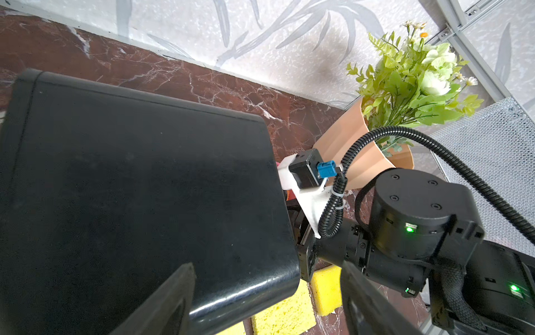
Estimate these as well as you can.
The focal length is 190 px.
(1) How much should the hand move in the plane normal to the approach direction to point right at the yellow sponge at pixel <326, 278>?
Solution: 12.5 centimeters to the right and 28.1 centimeters down
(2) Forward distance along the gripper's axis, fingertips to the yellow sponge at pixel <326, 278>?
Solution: 18.7 centimeters
